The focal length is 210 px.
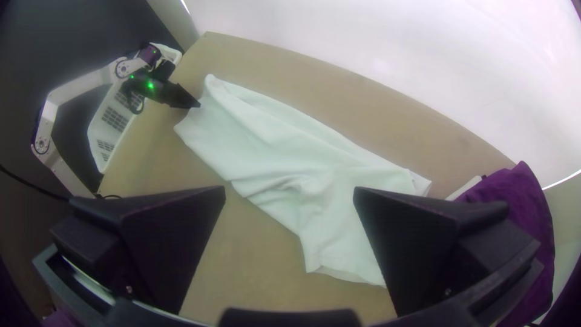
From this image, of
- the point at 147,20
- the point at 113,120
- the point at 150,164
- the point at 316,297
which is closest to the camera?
the point at 316,297

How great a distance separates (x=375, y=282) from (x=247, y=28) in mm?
923

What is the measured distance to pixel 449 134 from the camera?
36.8 centimetres

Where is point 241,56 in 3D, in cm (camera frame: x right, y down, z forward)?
(-14.6, -24.6, 57.2)

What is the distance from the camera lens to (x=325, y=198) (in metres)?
0.38

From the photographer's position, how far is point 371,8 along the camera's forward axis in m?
0.43

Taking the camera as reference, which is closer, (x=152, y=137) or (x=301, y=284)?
(x=301, y=284)

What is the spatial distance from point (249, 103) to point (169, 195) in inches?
17.14

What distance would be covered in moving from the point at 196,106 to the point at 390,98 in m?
0.46

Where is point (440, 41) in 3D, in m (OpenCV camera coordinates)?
(0.369, -0.240, 0.371)

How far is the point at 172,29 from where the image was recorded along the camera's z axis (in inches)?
47.92

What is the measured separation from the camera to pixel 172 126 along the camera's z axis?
0.52 metres

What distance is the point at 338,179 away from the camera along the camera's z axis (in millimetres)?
387

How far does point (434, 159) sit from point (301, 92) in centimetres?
33.8

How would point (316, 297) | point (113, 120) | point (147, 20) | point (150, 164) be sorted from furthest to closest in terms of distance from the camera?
1. point (147, 20)
2. point (113, 120)
3. point (150, 164)
4. point (316, 297)

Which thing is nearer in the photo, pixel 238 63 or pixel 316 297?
pixel 316 297

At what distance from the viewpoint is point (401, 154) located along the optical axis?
1.245 ft

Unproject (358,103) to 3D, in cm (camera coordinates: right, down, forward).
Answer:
(15.0, -7.9, 44.3)

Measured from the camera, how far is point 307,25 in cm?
59.4

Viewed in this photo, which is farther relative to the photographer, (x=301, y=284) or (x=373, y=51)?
(x=373, y=51)

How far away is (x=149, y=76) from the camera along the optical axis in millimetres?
398

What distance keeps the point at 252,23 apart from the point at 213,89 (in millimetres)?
390

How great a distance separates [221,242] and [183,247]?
375mm
